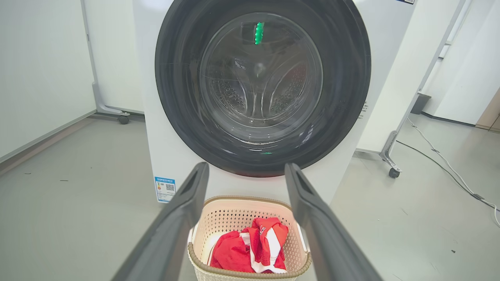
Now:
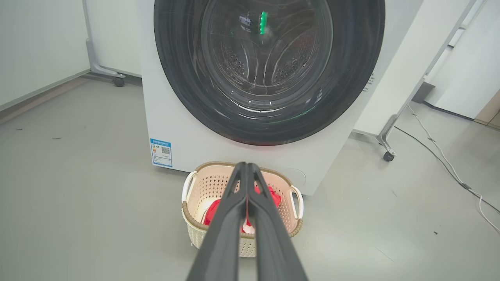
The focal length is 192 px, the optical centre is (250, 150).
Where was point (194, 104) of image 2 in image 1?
[196, 143]
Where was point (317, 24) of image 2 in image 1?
[307, 62]
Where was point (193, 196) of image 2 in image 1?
[199, 234]
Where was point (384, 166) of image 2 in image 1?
[390, 183]
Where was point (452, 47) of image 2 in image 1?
[442, 59]
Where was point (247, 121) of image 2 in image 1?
[248, 154]
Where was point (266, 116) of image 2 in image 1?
[267, 147]
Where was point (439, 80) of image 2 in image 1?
[434, 90]
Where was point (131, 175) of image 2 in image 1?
[137, 214]
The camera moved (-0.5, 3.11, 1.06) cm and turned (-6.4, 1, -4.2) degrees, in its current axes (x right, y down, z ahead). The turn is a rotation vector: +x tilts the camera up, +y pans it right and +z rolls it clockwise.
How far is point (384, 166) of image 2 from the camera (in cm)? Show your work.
Same point in image 1: (390, 183)
Lens distortion: small
Without the rotation = (390, 183) rotated by (6.4, -1, 4.2) degrees = (381, 171)
Disparity in y = 171 - 166 = 5 px, too small to triangulate
Depth by eye: about 108.9 cm
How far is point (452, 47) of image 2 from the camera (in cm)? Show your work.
Same point in image 1: (442, 59)
Lens distortion: too large to triangulate
Depth by eye: about 244.3 cm
